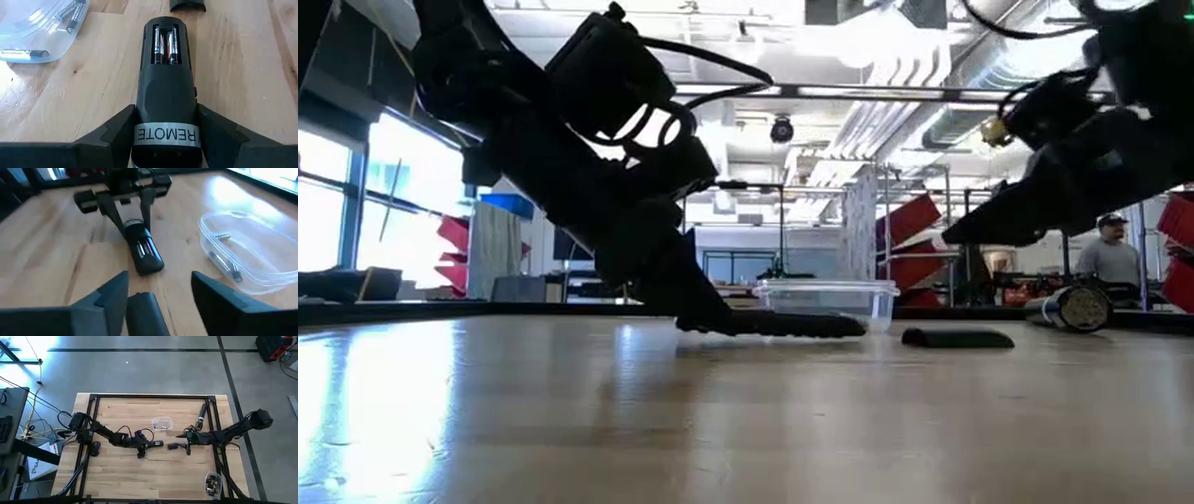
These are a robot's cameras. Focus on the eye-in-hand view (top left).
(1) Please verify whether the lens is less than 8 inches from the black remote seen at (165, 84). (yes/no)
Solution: Yes
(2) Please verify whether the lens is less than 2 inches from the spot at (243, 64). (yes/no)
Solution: No
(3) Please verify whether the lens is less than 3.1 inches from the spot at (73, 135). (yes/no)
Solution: No
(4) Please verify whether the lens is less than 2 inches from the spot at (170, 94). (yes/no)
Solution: No
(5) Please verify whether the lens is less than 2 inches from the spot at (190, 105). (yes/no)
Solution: No
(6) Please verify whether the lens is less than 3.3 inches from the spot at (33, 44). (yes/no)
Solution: No
